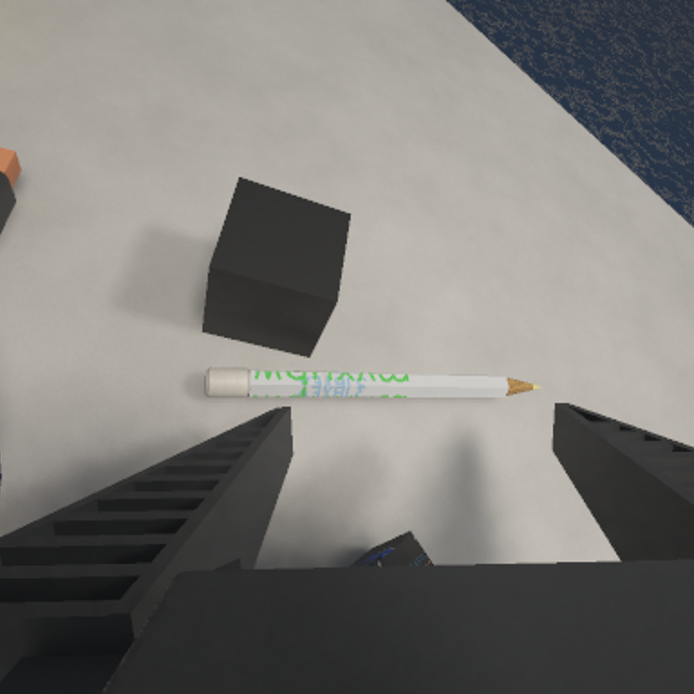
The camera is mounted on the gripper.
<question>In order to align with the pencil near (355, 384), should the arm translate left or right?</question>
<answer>left</answer>
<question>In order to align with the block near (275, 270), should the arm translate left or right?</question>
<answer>left</answer>
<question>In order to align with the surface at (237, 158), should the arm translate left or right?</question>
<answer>left</answer>
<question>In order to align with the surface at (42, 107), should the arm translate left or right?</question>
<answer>left</answer>
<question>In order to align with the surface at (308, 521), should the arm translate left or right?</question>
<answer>left</answer>
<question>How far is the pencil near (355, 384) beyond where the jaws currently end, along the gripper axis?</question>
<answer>3.6 centimeters</answer>
